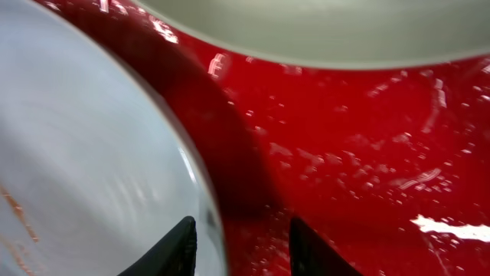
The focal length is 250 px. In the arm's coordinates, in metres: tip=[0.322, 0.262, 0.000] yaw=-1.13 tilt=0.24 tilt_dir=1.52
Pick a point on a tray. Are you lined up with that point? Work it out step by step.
Tray: pixel (367, 138)
Spot straight below the gripper: (245, 217)
Error right in the image ~ 0.041 m
Error up in the image ~ 0.037 m
Image right, in the arm's axes = (cos(yaw), sin(yaw)) = (cos(-1.13), sin(-1.13)) = (0.427, -0.904)
Image up, in the arm's axes = (-sin(yaw), cos(yaw)) = (0.904, 0.427)
Move = error right * image right + error up * image up = 0.041 * (0.427, -0.904) + 0.037 * (0.904, 0.427) = (0.051, -0.021) m
Goal = tip + move = (0.322, 0.262) + (0.051, -0.021) = (0.373, 0.241) m
Length of the move = sqrt(0.051**2 + (-0.021)**2) = 0.055 m
Lined up (within 0.02 m)? 0.055 >= 0.02, so no
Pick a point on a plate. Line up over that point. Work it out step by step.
Plate: pixel (92, 154)
Spot straight below the gripper: (245, 217)
Error right in the image ~ -0.067 m
Error up in the image ~ 0.022 m
Image right, in the arm's axes = (cos(yaw), sin(yaw)) = (cos(-1.13), sin(-1.13)) = (0.427, -0.904)
Image up, in the arm's axes = (-sin(yaw), cos(yaw)) = (0.904, 0.427)
Move = error right * image right + error up * image up = -0.067 * (0.427, -0.904) + 0.022 * (0.904, 0.427) = (-0.009, 0.070) m
Goal = tip + move = (0.322, 0.262) + (-0.009, 0.070) = (0.313, 0.332) m
Length of the move = sqrt((-0.009)**2 + 0.070**2) = 0.071 m
Lined up already (within 0.02 m)? 0.071 >= 0.02, so no
